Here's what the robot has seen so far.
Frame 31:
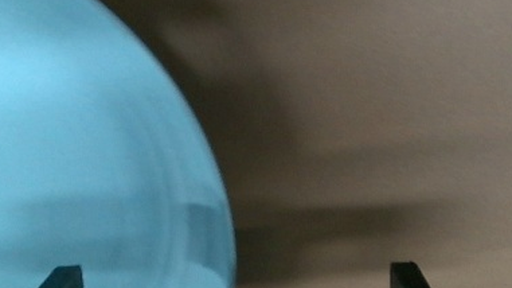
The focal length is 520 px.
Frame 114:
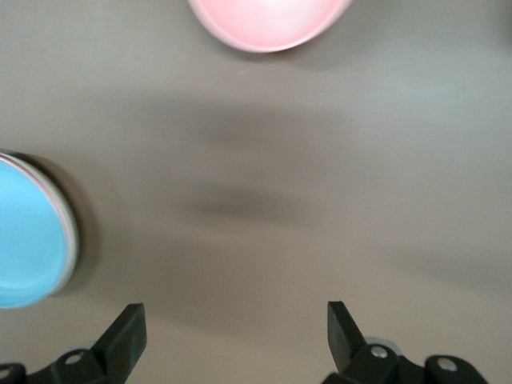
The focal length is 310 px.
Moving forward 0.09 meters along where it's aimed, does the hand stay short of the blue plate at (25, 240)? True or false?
True.

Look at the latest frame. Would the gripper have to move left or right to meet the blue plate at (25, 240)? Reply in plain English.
Relative to the gripper, the blue plate at (25, 240) is on the left.

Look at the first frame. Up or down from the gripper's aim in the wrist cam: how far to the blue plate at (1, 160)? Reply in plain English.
Viewed through the wrist-mounted camera, the blue plate at (1, 160) is displaced vertically from the gripper's boresight by 0.032 meters up.

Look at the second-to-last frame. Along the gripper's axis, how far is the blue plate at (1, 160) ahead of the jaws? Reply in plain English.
The along-axis distance from the fingertips to the blue plate at (1, 160) works out to 0.014 meters.

